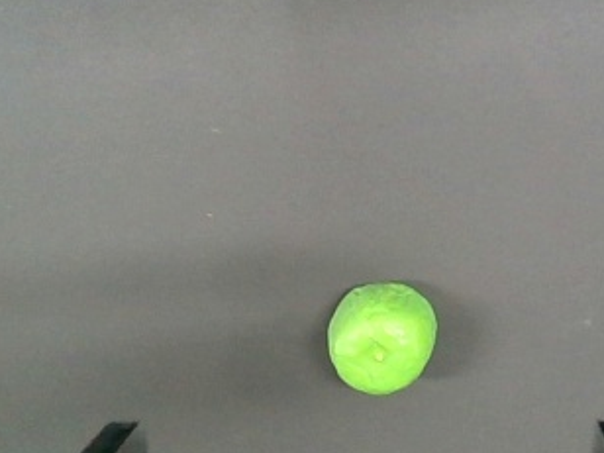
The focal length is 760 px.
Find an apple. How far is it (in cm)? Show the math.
Pixel: (383, 340)
Edge pixels: (381, 283), (381, 395)
Size in the image = 395 - 283 = 112 px
True size: about 7.6 cm
Distance = focal length * true size / size in the image = 760 * 7.6 / 112 = 51.6 cm
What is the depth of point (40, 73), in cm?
54.9
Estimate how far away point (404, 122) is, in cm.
54.8
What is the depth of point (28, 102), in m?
0.55
